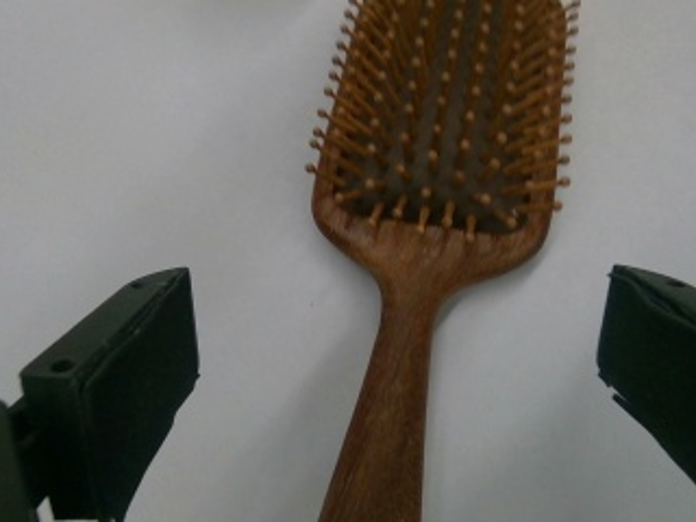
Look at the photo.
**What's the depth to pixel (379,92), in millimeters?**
167 mm

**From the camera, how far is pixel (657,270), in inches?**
6.3 in

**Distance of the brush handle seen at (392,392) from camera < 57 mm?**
No

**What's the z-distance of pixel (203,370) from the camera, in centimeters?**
16.6 cm

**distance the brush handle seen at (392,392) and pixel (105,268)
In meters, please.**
0.122 m

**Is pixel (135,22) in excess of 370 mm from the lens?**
No

